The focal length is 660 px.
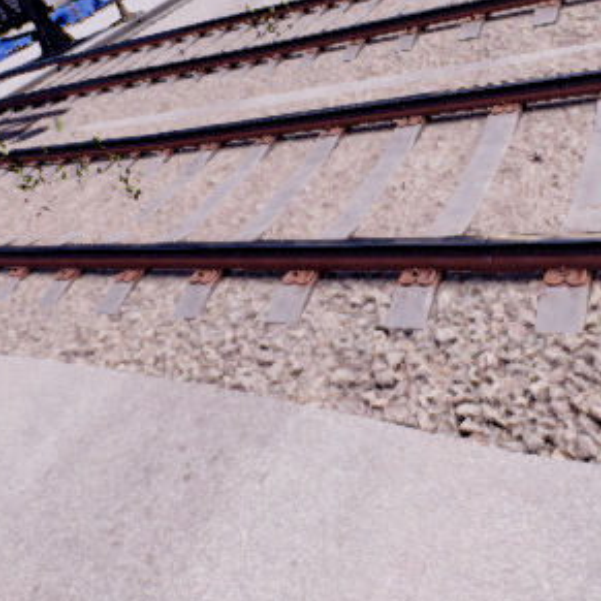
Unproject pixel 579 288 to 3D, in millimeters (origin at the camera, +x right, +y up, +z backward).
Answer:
(1492, 65, -3408)

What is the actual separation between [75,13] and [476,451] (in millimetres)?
21313

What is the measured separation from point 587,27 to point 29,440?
6005 millimetres

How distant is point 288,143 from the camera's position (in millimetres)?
6822

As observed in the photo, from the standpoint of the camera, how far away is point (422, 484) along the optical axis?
10.7 ft

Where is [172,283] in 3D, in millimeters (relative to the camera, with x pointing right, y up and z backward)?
(-978, 181, -5548)

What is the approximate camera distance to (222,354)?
4690mm

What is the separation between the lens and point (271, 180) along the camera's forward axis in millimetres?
6313

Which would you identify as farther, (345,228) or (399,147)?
(399,147)

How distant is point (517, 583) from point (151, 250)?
389 centimetres

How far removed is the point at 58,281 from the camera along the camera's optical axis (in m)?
6.41

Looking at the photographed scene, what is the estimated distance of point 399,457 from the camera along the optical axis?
11.3ft

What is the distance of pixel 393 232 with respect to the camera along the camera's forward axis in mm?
4724

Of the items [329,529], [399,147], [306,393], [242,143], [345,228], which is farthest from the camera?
[242,143]

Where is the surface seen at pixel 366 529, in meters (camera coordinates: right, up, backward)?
(0.33, -1.00, -3.25)

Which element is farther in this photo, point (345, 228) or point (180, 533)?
point (345, 228)

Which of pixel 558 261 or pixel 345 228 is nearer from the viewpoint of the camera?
pixel 558 261

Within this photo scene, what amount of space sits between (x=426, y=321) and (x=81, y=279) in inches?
142

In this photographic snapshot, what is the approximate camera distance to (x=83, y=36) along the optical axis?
59.5ft

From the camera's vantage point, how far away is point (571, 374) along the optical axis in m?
3.20

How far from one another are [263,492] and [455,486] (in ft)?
3.39

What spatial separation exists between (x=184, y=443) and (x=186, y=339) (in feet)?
3.01

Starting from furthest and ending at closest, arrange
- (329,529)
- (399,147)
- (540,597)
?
(399,147) > (329,529) > (540,597)
